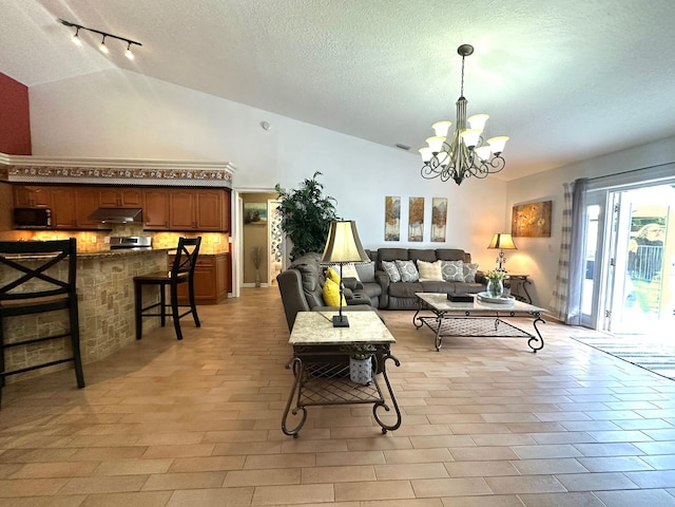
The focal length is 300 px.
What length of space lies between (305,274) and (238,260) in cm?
361

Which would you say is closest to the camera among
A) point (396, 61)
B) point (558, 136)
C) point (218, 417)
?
point (218, 417)

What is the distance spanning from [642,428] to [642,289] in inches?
119

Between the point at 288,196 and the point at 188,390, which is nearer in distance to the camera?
the point at 188,390

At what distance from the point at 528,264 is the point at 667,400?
323 cm

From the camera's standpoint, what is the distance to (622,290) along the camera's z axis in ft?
13.5

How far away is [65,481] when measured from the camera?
1.53 m

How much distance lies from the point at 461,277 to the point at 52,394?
216 inches

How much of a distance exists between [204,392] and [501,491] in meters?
2.11

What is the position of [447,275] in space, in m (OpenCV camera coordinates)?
(2.01, 0.39, 5.44)

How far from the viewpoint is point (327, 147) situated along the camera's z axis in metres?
5.99

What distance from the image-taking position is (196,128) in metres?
5.81

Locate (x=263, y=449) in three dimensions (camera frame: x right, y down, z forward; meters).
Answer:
(-0.44, 1.16, 1.77)

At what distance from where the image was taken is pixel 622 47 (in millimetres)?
2273

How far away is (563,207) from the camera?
458 centimetres

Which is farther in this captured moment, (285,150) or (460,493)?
(285,150)

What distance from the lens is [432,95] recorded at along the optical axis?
11.7ft

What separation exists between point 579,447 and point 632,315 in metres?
3.52

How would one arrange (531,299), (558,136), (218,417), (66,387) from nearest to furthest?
(218,417) → (66,387) → (558,136) → (531,299)

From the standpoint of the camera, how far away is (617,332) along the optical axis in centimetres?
405

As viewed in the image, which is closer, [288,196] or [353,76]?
[353,76]

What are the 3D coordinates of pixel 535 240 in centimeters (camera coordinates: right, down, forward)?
(346, -23, 523)

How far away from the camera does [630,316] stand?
4.15 meters
